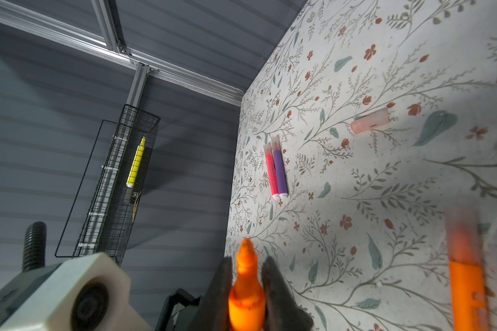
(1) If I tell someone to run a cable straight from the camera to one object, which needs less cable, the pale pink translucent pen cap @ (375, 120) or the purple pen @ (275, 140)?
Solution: the pale pink translucent pen cap
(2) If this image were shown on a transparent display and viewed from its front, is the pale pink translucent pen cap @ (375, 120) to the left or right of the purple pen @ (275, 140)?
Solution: right
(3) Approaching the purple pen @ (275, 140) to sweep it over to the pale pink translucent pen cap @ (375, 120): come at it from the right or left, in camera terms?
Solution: left
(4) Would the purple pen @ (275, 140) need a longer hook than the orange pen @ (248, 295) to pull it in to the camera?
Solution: yes
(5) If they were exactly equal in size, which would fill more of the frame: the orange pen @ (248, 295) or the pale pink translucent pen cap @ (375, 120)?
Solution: the orange pen
